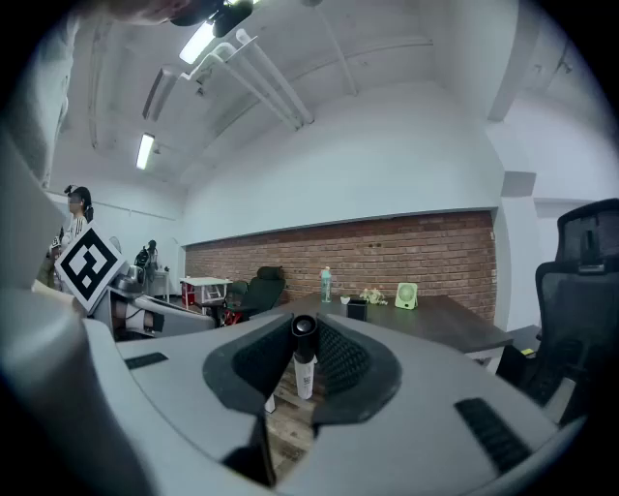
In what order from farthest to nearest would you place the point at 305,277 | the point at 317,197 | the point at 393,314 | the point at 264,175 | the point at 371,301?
the point at 264,175
the point at 305,277
the point at 317,197
the point at 371,301
the point at 393,314

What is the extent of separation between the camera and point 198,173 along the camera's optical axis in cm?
301.8

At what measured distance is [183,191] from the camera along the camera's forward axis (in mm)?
3509

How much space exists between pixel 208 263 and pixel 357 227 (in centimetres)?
286.5

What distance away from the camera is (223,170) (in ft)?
8.246

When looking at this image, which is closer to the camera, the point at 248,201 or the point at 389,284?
the point at 389,284

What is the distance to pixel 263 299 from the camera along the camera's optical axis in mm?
1393

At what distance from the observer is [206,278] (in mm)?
2186

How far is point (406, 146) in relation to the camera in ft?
3.384

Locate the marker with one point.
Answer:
(304, 363)

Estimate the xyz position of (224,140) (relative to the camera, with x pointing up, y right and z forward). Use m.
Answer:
(1.933, -1.572, 2.153)

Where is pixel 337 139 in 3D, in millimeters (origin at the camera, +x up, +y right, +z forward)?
(1140, 298, 1375)

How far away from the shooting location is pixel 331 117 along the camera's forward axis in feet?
4.751

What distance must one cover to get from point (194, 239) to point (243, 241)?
5.704 feet

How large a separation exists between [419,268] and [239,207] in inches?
91.07

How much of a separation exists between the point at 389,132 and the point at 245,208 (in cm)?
197.6

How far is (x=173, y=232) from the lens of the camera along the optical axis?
324.4 centimetres

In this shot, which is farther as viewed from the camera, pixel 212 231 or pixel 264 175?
pixel 212 231
